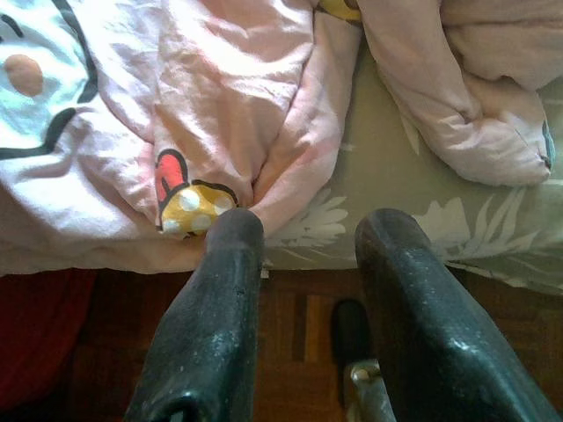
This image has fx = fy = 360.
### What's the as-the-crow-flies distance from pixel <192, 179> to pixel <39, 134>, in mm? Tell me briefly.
From pixel <192, 179> to pixel <39, 134> it is 116 mm.

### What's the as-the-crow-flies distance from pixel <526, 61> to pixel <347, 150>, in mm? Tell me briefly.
From pixel <526, 61> to pixel <347, 150> it is 131 mm.

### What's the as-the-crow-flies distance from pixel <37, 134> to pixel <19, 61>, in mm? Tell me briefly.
From pixel <37, 134> to pixel <19, 61> it is 54 mm.

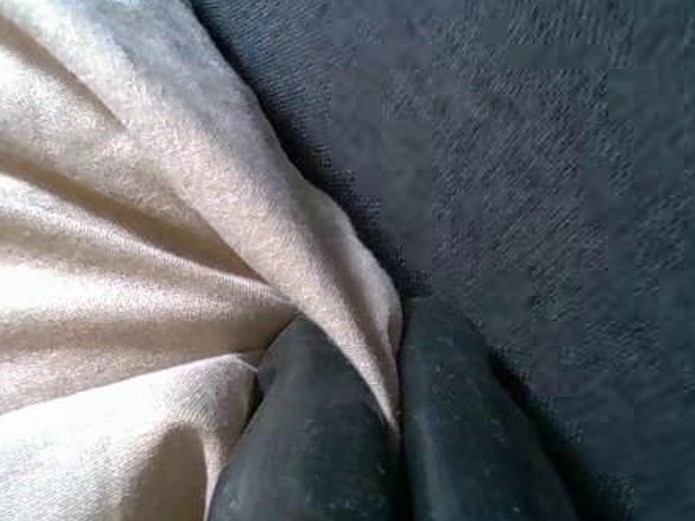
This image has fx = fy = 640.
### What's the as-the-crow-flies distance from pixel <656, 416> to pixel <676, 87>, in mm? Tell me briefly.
From pixel <656, 416> to pixel <676, 87> it is 40 mm.

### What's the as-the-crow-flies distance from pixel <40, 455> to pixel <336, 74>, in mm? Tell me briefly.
From pixel <40, 455> to pixel <336, 74> it is 68 mm.

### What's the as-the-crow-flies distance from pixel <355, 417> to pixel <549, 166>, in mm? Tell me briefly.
From pixel <355, 417> to pixel <549, 166> it is 40 mm.

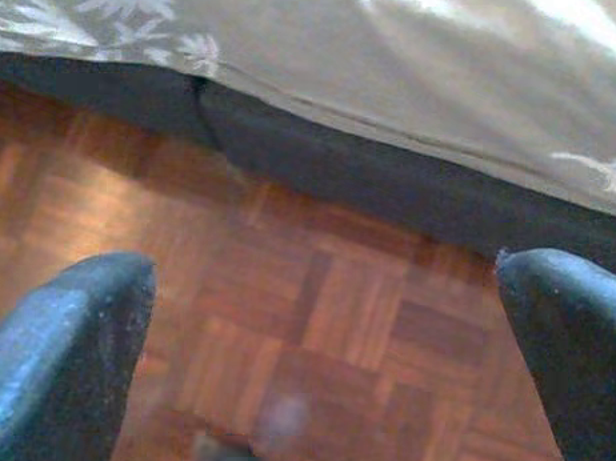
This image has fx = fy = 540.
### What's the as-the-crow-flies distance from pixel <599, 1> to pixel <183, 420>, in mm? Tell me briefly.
From pixel <599, 1> to pixel <183, 420> it is 646 mm.

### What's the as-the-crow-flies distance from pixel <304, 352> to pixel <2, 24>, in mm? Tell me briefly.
From pixel <304, 352> to pixel <2, 24> it is 507 mm.

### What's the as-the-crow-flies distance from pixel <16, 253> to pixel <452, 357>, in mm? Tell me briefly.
From pixel <16, 253> to pixel <452, 357> it is 620 mm.

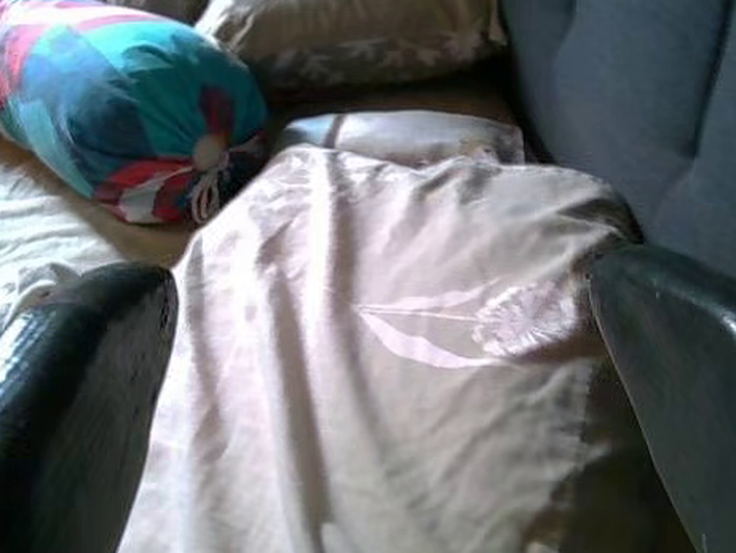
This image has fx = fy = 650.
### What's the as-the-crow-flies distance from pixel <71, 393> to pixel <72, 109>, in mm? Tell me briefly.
From pixel <71, 393> to pixel <72, 109> it is 618 mm.

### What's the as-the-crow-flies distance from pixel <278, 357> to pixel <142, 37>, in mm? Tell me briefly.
From pixel <278, 357> to pixel <142, 37> it is 402 mm.

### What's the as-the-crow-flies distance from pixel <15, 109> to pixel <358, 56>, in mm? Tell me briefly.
From pixel <15, 109> to pixel <358, 56> it is 393 mm.

